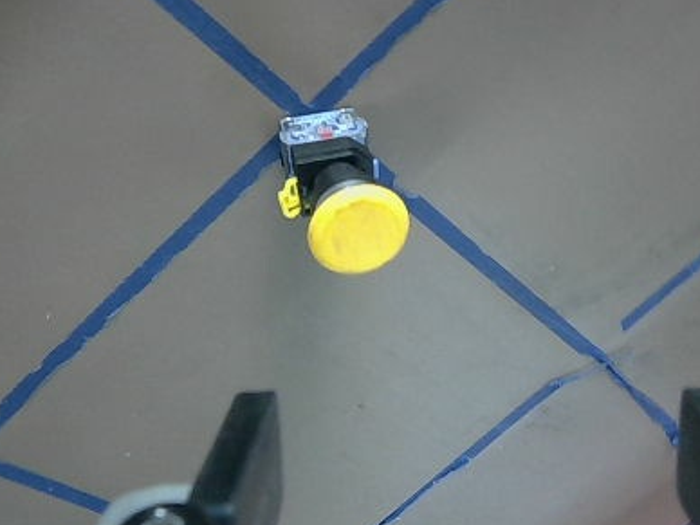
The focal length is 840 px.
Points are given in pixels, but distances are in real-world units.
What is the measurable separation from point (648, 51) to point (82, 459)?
345mm

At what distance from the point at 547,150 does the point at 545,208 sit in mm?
35

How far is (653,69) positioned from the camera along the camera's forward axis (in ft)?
1.266

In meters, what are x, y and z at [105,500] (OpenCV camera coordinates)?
(-0.129, 0.126, 0.469)

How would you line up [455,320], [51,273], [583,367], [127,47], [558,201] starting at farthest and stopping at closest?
1. [583,367]
2. [455,320]
3. [558,201]
4. [51,273]
5. [127,47]

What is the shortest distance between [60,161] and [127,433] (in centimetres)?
16.0

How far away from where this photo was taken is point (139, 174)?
358mm

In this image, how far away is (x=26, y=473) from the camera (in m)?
0.444

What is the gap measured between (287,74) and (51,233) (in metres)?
0.120

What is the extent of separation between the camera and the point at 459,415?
1.645ft

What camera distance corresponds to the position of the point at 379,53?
0.349 metres

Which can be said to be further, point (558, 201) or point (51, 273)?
point (558, 201)

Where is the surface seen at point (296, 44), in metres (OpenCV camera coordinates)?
(-0.021, -0.088, 0.339)

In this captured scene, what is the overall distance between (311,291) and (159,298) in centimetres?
7.1

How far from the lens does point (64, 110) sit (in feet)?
1.099

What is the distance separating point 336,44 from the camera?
1.125ft

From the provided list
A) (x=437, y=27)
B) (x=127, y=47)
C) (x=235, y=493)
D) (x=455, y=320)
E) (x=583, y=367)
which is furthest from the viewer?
(x=583, y=367)

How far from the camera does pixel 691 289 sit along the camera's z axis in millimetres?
485

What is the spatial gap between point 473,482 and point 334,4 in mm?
332

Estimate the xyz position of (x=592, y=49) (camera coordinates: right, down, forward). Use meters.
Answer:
(0.110, -0.097, 0.372)

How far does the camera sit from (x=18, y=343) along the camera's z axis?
0.396 metres

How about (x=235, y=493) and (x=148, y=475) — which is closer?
(x=235, y=493)

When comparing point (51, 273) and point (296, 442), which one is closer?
point (51, 273)
